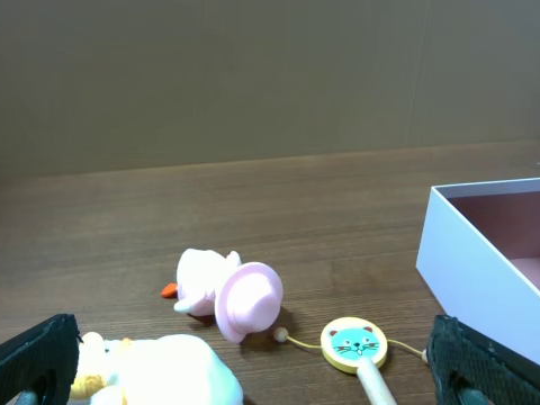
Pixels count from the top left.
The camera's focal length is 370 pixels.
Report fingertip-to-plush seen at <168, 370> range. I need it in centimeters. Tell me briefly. About 14.0 centimeters straight-line.
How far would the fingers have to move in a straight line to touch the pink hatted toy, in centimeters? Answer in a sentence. It's 18.9 centimeters.
